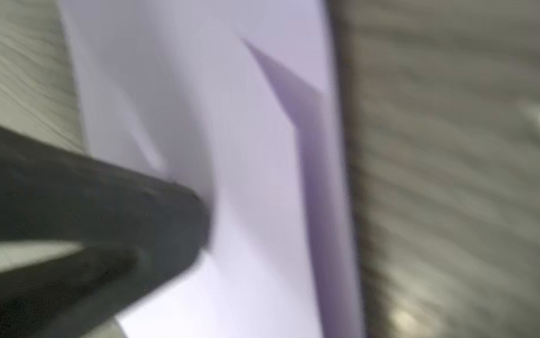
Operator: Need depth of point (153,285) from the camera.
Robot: ~8.3 centimeters
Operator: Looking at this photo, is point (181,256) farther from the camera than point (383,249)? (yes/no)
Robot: Yes
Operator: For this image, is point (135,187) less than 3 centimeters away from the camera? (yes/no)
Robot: No
